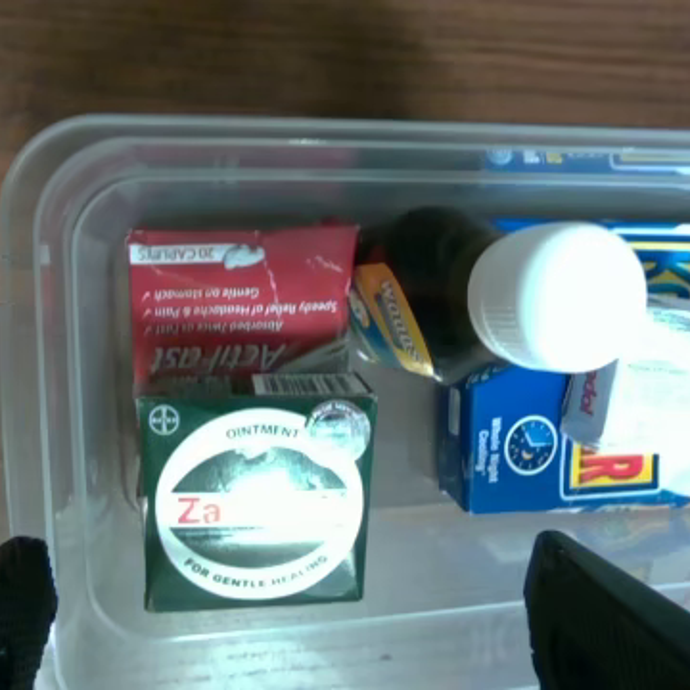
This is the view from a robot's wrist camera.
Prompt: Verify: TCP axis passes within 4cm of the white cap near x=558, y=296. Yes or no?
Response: No.

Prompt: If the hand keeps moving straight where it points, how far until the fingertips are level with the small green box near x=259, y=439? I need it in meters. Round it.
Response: 0.07m.

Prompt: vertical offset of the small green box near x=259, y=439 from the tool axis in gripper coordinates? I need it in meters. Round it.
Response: Down 0.02m.

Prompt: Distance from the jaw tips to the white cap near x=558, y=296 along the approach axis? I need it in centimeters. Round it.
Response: 4cm.

